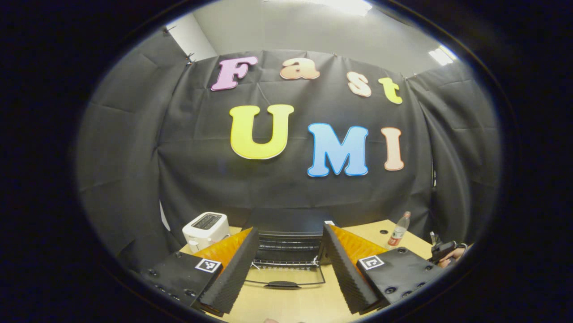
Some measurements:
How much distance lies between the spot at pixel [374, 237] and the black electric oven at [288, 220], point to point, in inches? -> about 19.2 inches
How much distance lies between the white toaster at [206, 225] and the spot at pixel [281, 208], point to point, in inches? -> about 15.6 inches
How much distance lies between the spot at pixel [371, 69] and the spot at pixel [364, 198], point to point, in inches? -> about 43.1 inches
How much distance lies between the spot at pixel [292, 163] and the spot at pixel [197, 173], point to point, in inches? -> about 21.1 inches
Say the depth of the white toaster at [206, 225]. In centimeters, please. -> about 45.3 centimeters
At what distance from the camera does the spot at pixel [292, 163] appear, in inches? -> about 28.6 inches
